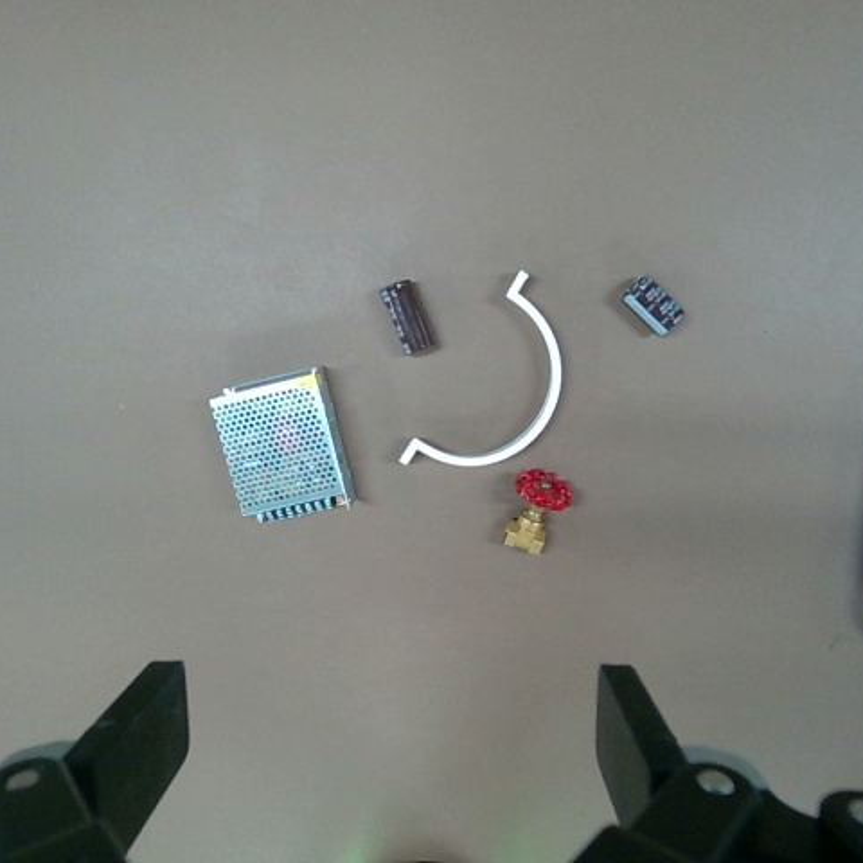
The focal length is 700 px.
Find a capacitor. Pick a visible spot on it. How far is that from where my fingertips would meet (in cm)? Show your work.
Where the fingertips would meet: at (391, 702), depth ≈ 16.4 cm
Capacitor: at (410, 319), depth ≈ 60.6 cm
Ahead = object depth - fingertip depth = 60.6 - 16.4 = 44.2 cm
Right of the fingertips ≈ -1.1 cm
Down from the fingertips ≈ -16.6 cm
Total distance = √(ahead² + right² + down²) = √(44.2² + (-1.1)² + (-16.6)²) = 47.2 cm
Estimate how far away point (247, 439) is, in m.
0.619
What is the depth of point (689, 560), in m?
0.644
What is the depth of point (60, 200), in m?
0.630
